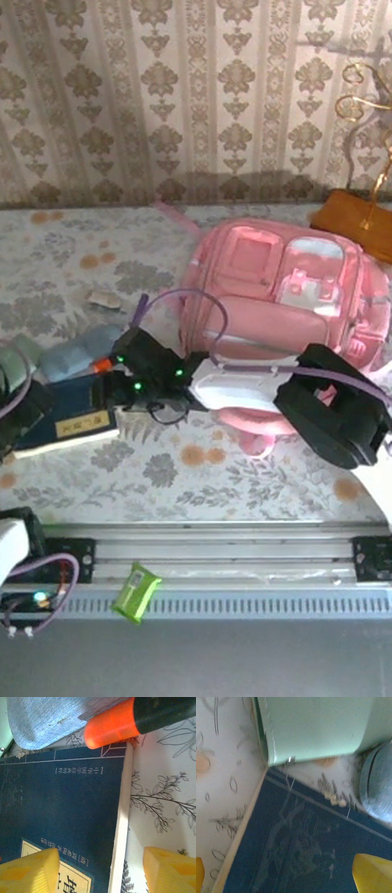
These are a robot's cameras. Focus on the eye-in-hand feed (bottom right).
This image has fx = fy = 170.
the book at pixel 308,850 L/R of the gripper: right
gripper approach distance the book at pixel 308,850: 1.6 cm
